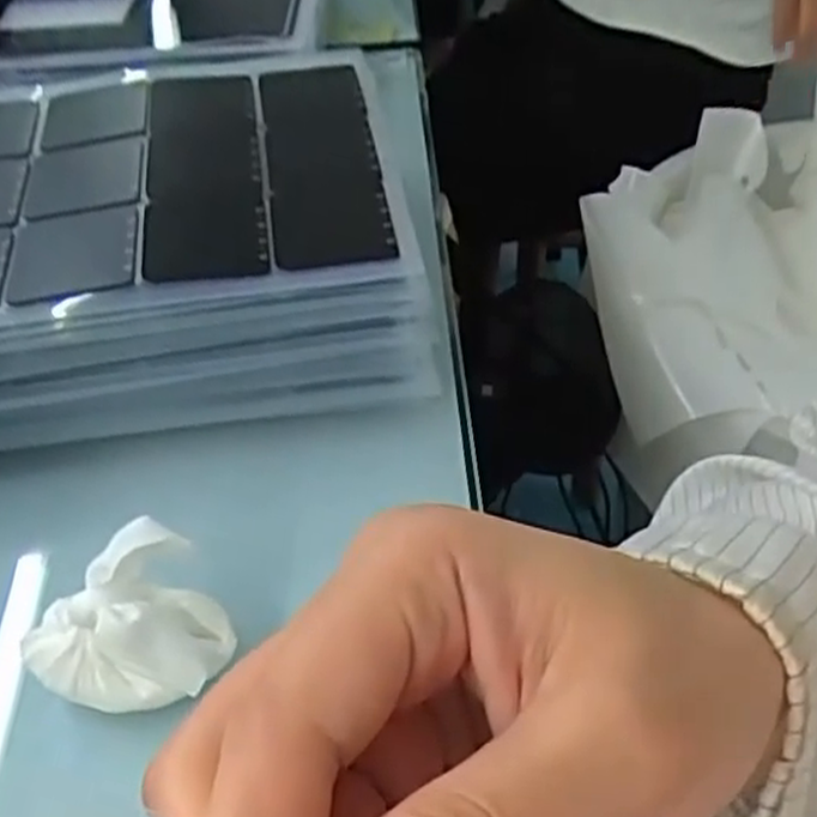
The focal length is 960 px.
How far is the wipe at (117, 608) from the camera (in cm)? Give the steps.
Edges: (187, 541), (50, 692)
Physical span ≈ 6.5 cm
Span in pixels = √((187 - 50)² + (692 - 541)²) = 204 px
Distance = focal length × physical span / span in pixels = 960 × 6.5 / 204 = 30.6 cm
